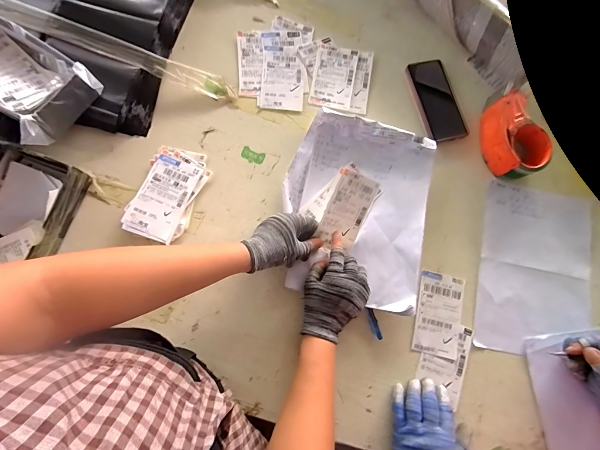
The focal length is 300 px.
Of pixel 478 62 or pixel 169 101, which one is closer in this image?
pixel 169 101

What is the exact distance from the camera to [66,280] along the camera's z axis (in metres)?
0.268

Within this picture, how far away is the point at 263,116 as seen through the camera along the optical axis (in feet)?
1.722

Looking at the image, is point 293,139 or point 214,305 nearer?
point 214,305

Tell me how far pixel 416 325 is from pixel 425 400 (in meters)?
0.104

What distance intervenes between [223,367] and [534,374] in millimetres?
490

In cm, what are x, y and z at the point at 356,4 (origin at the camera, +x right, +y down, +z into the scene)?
(10.6, -41.3, 55.3)

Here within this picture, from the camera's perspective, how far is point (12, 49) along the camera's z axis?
44.2cm

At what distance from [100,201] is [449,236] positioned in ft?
1.901

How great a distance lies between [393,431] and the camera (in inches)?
17.12

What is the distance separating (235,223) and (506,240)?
0.461 m

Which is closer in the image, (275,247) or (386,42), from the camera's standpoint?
(275,247)

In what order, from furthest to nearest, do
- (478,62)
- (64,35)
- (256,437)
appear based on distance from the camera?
(478,62) → (64,35) → (256,437)

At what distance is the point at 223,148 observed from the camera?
50.6cm

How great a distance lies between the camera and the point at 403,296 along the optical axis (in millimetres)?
458

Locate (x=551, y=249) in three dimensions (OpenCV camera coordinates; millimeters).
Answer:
(433, 42, 508)

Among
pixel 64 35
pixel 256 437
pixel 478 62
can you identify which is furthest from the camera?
pixel 478 62

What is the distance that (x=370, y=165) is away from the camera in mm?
513

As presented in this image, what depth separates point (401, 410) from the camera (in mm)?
427

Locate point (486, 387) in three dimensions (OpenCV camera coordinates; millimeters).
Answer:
(293, 255, 463)

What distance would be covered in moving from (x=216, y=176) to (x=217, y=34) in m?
0.279

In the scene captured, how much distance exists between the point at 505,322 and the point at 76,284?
58.8cm

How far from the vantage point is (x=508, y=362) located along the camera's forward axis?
1.544 feet
